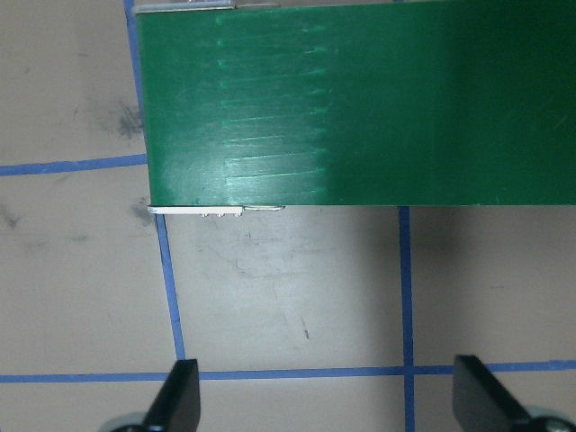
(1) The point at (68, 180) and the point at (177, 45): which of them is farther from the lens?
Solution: the point at (68, 180)
